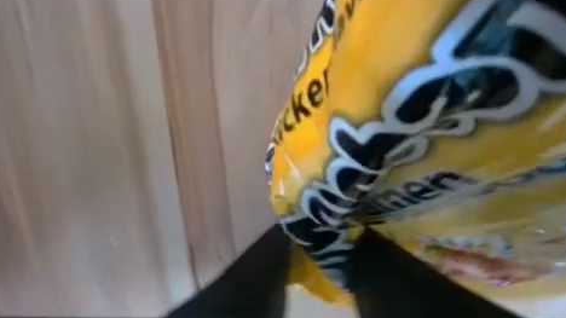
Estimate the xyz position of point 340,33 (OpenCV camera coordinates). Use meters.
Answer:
(0.010, -0.021, 0.066)

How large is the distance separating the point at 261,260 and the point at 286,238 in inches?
0.59

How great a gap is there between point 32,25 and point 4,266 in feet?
0.17

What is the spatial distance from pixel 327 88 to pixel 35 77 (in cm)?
6.0

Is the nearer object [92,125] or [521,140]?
[521,140]

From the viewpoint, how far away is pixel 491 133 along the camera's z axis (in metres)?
0.06

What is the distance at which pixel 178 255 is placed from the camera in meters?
0.10

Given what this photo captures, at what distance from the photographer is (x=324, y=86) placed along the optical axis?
70 millimetres

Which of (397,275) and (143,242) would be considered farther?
(143,242)

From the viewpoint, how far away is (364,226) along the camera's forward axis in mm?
94

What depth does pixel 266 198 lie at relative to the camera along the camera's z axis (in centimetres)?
10.5

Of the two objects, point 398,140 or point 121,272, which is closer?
point 398,140

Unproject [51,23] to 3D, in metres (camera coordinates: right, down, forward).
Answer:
(-0.047, -0.027, 0.080)

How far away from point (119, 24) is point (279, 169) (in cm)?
4.6

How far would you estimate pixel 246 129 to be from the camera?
0.323 feet

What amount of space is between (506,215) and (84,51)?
0.10 metres

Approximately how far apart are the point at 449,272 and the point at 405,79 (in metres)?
0.09

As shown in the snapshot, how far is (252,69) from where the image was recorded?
9.6 cm

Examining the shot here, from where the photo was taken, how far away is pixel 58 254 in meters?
0.09

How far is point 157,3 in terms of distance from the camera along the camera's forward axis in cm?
8.6

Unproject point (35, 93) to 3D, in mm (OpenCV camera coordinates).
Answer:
(-51, -14, 82)
